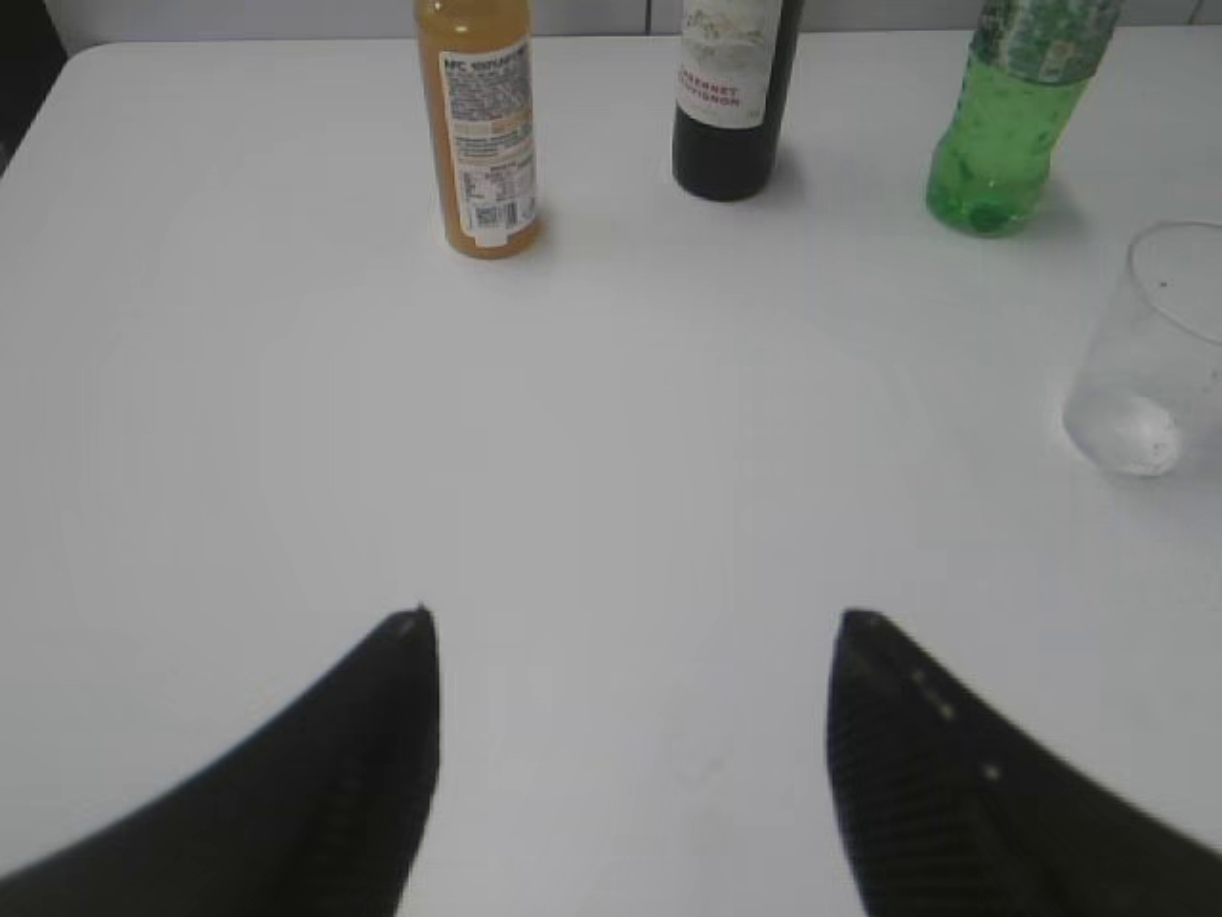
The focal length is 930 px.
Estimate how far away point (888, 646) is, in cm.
10.6
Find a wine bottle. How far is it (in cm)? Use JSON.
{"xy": [730, 98], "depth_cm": 48.9}
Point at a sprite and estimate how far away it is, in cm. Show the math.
Location: (1003, 115)
Endpoints: (961, 87), (1065, 125)
Size in the image = √((1065 - 961)² + (125 - 87)²) = 111 px
Actual size ≈ 5.4 cm
Distance = focal length · actual size / size in the image = 930 · 5.4 / 111 = 45.2 cm
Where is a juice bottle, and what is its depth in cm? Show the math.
Location: (480, 125)
Endpoints: (430, 130), (533, 127)
Size in the image = √((533 - 430)² + (130 - 127)²) = 103 px
Actual size ≈ 5.0 cm
Distance = focal length · actual size / size in the image = 930 · 5.0 / 103 = 45.1 cm
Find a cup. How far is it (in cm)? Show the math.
Location: (1150, 352)
Endpoints: (1141, 232), (1141, 476)
Size in the image = 476 - 232 = 244 px
Actual size ≈ 10.8 cm
Distance = focal length · actual size / size in the image = 930 · 10.8 / 244 = 41.2 cm
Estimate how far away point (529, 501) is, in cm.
40.9
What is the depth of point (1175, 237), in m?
0.397
